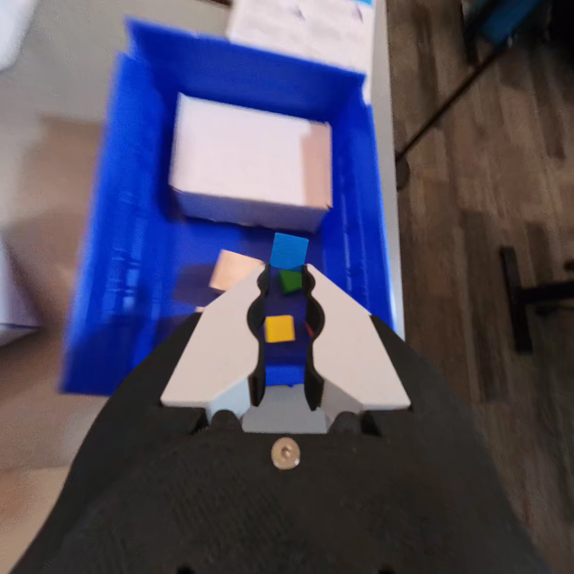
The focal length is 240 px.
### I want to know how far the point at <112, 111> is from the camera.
Somewhere near 17.4 cm.

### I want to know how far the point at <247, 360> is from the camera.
Somewhere near 7.5 cm.

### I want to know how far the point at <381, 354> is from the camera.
Somewhere near 7.7 cm.

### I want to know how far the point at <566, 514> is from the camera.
Somewhere near 107.9 cm.

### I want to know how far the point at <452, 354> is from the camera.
Somewhere near 113.0 cm.

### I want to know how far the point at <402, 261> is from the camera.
Somewhere near 117.6 cm.

